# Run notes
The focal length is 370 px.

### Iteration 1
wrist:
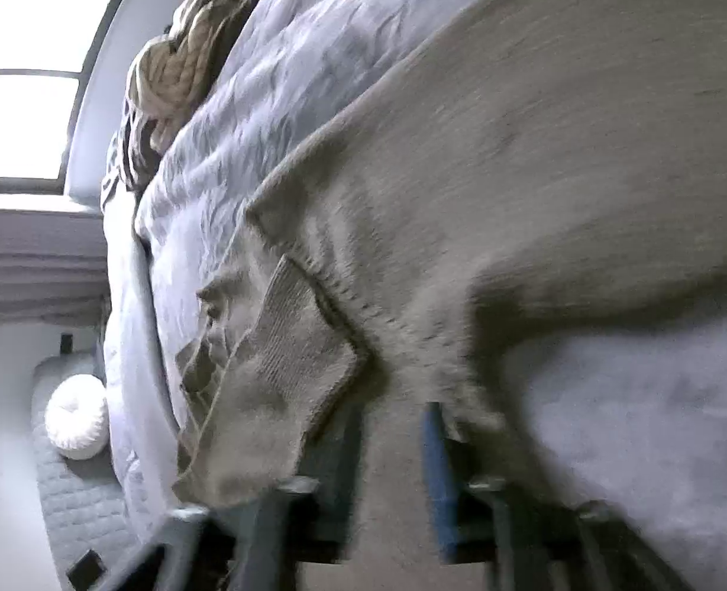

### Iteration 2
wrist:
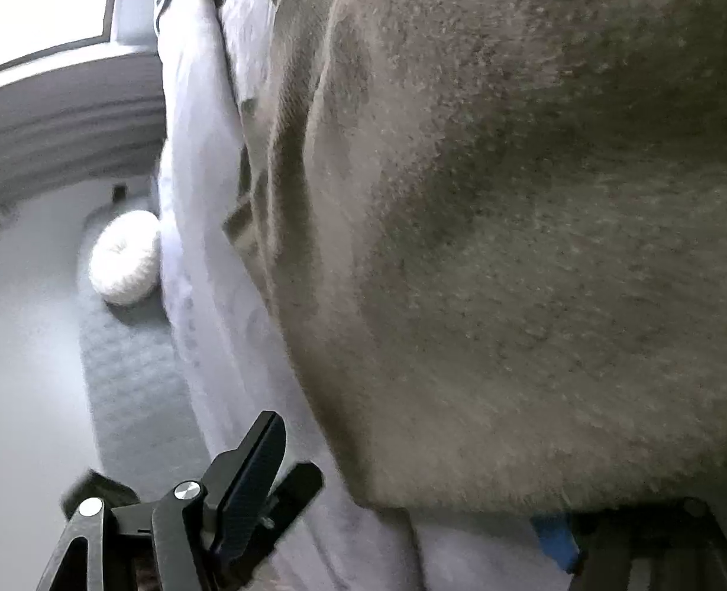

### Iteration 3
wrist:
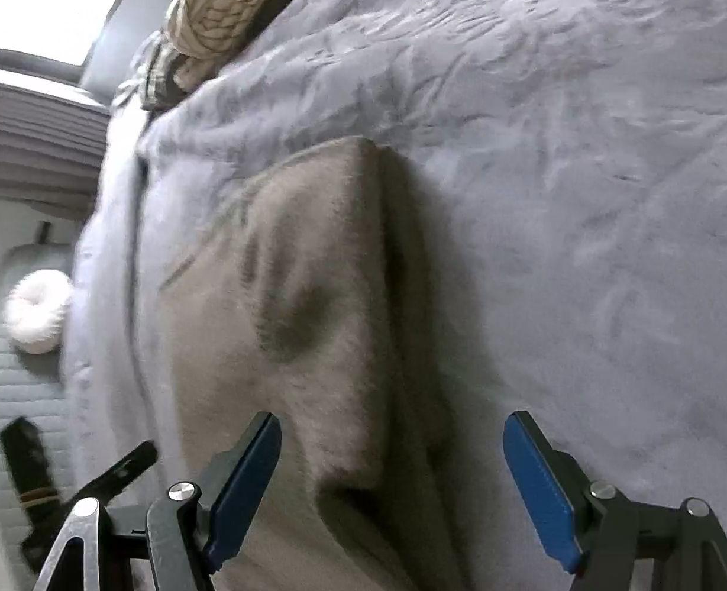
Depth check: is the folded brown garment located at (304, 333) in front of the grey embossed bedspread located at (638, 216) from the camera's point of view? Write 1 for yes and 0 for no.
0
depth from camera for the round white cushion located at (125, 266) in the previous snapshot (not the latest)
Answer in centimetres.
114.7
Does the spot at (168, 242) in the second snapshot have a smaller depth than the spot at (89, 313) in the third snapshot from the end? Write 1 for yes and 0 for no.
1
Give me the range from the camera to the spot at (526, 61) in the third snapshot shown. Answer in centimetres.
12.1
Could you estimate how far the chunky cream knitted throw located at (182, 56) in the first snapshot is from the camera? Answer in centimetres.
36.0
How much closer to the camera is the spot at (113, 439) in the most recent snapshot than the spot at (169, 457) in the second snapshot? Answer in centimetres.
58.2
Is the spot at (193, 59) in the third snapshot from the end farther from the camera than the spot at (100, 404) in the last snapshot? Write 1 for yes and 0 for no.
0
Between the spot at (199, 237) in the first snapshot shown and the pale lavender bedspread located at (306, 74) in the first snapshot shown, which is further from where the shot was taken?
spot at (199, 237) in the first snapshot shown
